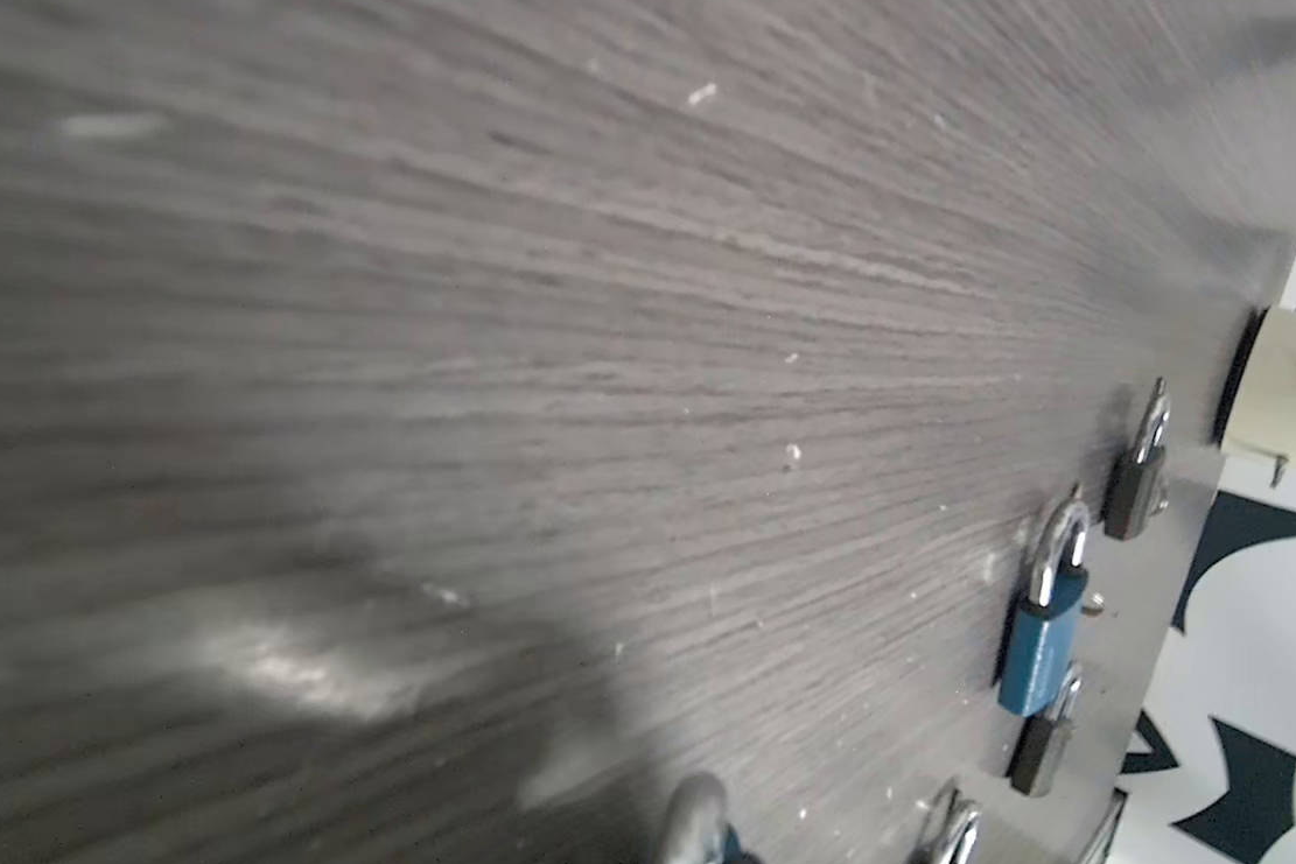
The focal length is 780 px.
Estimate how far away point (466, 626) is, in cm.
8.2
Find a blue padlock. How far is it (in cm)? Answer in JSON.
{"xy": [1037, 645], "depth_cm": 23.5}
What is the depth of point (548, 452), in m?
0.08
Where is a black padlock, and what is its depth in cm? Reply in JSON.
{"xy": [1137, 479], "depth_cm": 28.7}
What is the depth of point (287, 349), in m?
0.06
